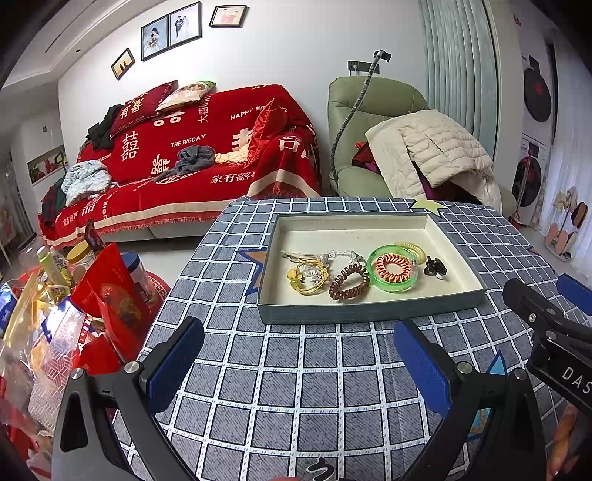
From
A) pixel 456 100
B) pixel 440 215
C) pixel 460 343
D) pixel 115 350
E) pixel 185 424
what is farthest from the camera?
pixel 456 100

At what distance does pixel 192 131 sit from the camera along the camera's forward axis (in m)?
1.392

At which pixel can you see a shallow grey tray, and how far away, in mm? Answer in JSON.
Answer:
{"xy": [370, 315], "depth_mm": 237}

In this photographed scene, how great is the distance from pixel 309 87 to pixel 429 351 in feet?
6.185

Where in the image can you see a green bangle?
[394, 281]

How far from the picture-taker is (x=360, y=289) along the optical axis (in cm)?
27.5

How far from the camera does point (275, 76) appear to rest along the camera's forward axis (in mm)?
1384

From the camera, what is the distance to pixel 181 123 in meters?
1.369

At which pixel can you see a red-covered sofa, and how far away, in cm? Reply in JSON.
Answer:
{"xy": [192, 155], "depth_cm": 121.0}

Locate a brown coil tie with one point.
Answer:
(349, 283)

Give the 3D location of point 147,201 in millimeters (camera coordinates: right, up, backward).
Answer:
(-880, 299, -1092)

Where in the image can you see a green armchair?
[370,122]

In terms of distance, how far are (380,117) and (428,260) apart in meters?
1.211

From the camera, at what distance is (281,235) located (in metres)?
0.399

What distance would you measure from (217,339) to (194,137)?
1658mm

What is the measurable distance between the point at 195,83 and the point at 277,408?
2.052 meters

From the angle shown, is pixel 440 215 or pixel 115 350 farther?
pixel 440 215

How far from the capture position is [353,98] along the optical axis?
1.080 meters

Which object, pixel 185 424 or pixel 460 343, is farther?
pixel 460 343

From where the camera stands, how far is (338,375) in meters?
0.196

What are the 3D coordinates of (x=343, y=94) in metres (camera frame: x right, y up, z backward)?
(0.261, 0.916, -1.069)

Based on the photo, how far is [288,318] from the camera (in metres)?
0.243
